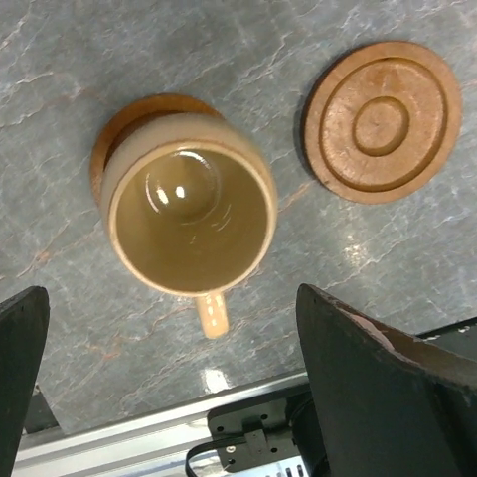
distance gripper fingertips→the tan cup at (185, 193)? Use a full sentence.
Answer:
The tan cup at (185, 193) lies roughly 16.0 cm from the fingertips.
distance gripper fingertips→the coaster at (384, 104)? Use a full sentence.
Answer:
The coaster at (384, 104) lies roughly 23.2 cm from the fingertips.
